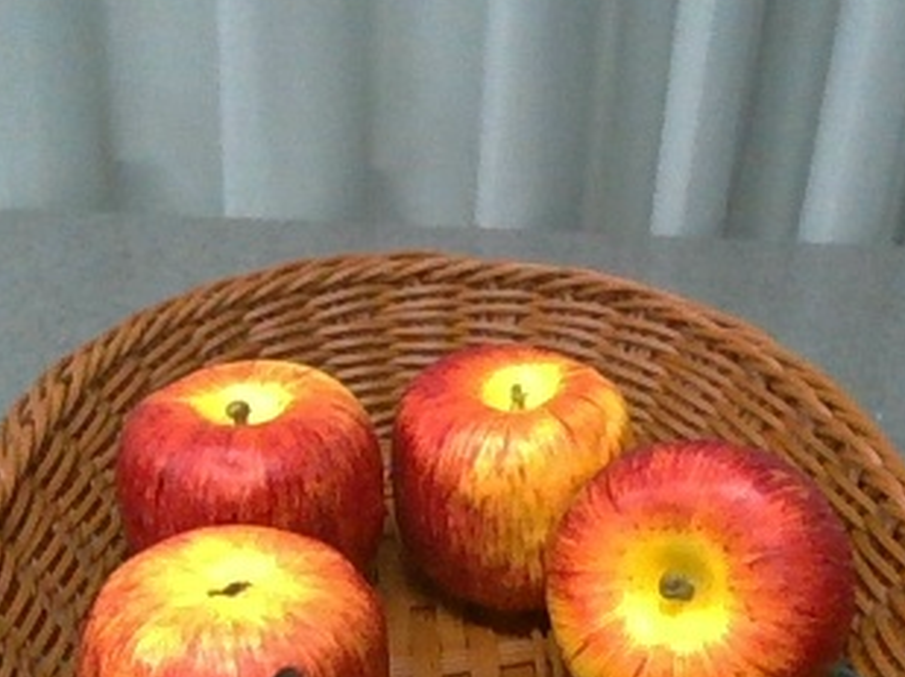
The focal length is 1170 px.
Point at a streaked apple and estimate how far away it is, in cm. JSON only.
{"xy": [701, 561], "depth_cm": 26.0}
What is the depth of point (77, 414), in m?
0.340
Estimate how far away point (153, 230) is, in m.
0.639
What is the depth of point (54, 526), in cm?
31.1
